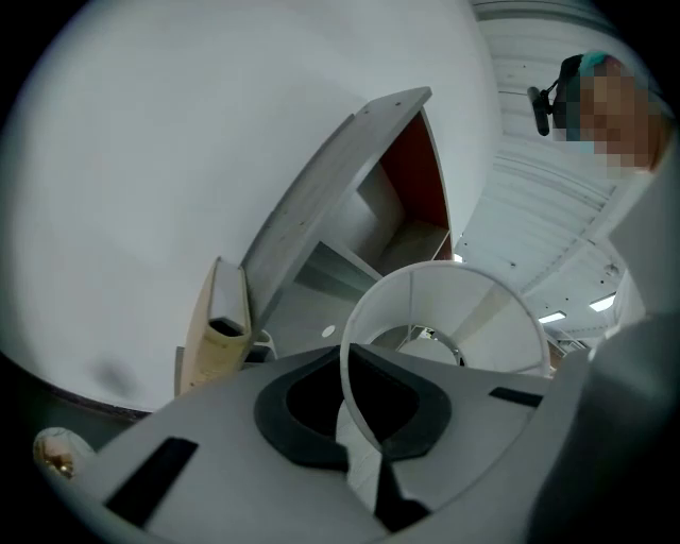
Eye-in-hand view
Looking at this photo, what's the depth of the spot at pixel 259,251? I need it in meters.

The depth is 0.241 m.

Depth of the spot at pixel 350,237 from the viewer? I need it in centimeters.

36.1 cm from the camera.

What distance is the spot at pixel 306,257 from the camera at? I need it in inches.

The spot at pixel 306,257 sits about 6.8 in away.

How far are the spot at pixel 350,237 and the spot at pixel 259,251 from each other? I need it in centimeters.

It comes to 19.8 cm.

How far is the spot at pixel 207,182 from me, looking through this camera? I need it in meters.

0.173 m.

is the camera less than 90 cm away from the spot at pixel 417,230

Yes

